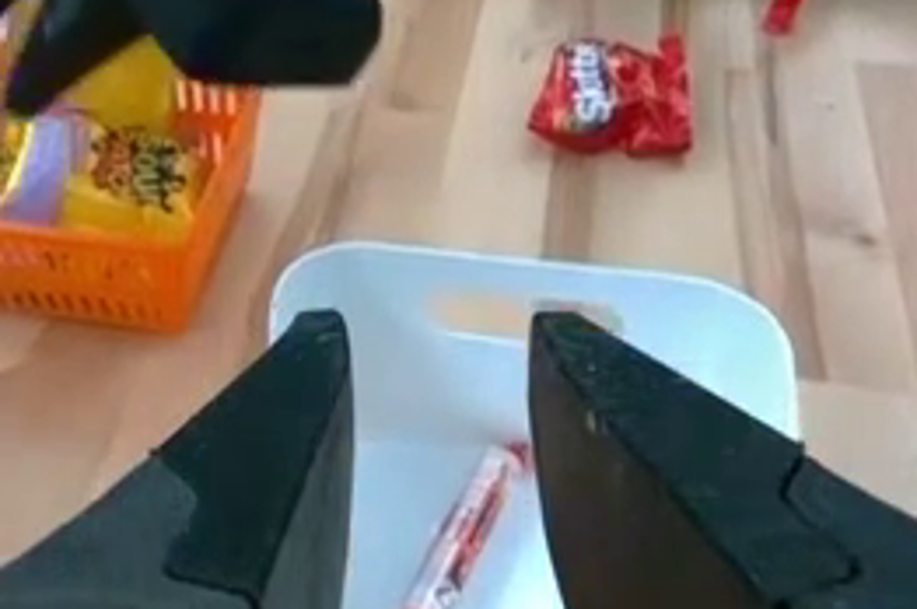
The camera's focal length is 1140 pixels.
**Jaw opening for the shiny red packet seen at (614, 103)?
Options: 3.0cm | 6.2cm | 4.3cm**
6.2cm

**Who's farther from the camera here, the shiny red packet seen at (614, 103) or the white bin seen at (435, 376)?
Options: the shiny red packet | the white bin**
the shiny red packet

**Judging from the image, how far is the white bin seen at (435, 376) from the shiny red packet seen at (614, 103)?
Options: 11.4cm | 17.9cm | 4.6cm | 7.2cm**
17.9cm

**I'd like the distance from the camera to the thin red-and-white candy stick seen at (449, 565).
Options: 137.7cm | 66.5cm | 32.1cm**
32.1cm

